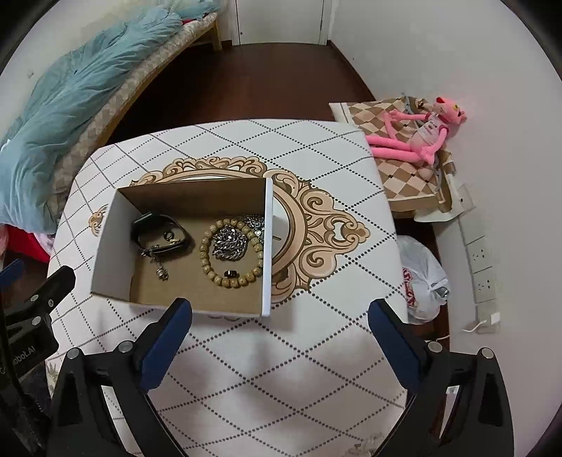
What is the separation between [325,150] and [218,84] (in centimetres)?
129.2

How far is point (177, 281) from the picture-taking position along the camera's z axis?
22.1cm

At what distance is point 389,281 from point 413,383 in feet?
0.597

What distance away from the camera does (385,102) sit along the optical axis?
2.068 feet

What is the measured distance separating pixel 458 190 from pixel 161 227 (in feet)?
2.473

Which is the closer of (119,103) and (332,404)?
(332,404)

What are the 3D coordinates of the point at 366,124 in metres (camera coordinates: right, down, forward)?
(0.298, -0.393, 0.626)

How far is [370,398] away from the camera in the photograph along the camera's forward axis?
17.4 cm

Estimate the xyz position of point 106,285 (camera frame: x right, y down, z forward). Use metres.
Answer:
(-0.182, 0.049, 0.170)

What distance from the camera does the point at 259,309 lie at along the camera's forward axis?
8.31 inches

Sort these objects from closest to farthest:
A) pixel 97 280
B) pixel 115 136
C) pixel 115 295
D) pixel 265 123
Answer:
pixel 97 280, pixel 115 295, pixel 265 123, pixel 115 136

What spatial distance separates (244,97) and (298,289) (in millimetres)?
1215

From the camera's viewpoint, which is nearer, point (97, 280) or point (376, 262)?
point (97, 280)

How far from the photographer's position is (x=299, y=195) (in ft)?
0.867

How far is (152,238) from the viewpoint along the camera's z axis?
0.238 m

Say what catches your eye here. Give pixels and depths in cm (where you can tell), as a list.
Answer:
- black strap bracelet (160, 234)
- open white cardboard box (105, 243): 17.2 cm
- table (334, 338): 20.2 cm
- white plastic bag (425, 281): 48.9 cm
- wooden bead bracelet (235, 282)
- pink plush toy (422, 134): 50.5 cm

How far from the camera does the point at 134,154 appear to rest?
0.300 m

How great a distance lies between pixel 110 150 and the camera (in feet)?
1.013
